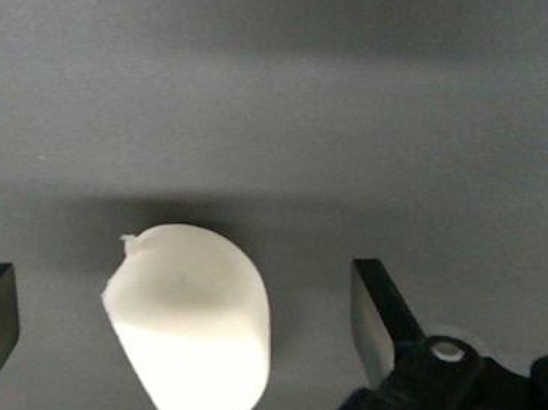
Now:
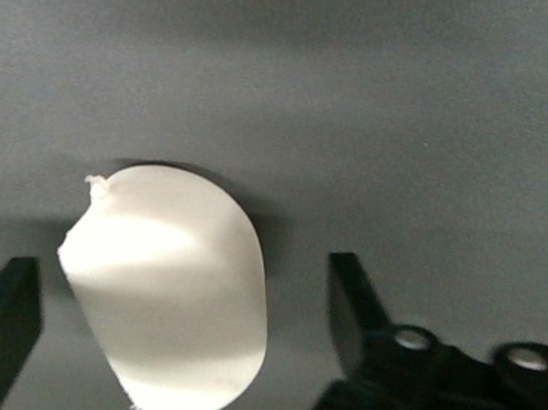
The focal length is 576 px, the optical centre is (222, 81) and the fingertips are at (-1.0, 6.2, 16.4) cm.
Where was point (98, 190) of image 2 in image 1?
[130, 246]
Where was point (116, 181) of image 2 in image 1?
[145, 238]
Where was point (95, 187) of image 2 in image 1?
[128, 243]
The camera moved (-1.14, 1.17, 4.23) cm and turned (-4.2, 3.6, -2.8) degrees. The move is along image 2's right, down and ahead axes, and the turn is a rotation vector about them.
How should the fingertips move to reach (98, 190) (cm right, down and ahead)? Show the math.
Match in image 1: (130, 246)
Lens distortion: small, but the shift is too small to rely on once the turn is undone
Estimated depth ≈ 14.9 cm
Right of the camera = (x - centre x) * depth / focal length = (98 - 222) * 14.9 / 576 = -3.2 cm
Down from the camera = (y - centre y) * depth / focal length = (190 - 81) * 14.9 / 576 = 2.8 cm
Offset = (right, down, depth) - fingertips = (-3.2, 2.8, 14.9) - (-1.0, 6.2, 16.4) = (-2.2, -3.4, -1.5) cm
Would closing now pinch that exact spot? no
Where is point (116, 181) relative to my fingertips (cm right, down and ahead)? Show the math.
Match in image 1: (145, 238)
Lens distortion: small, but the shift is too small to rely on once the turn is undone
Estimated depth ≈ 15.3 cm
Right of the camera = (x - centre x) * depth / focal length = (116 - 222) * 15.3 / 576 = -2.8 cm
Down from the camera = (y - centre y) * depth / focal length = (181 - 81) * 15.3 / 576 = 2.7 cm
Offset = (right, down, depth) - fingertips = (-2.8, 2.7, 15.3) - (-1.0, 6.2, 16.4) = (-1.8, -3.5, -1.1) cm
Would closing now pinch that exact spot? no
